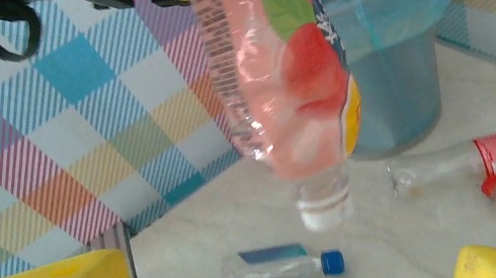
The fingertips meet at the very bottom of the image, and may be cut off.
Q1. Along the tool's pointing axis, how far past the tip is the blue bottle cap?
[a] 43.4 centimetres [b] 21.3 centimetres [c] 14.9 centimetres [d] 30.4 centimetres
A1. [d]

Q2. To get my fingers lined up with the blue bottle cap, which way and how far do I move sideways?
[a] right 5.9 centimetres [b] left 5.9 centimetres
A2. [a]

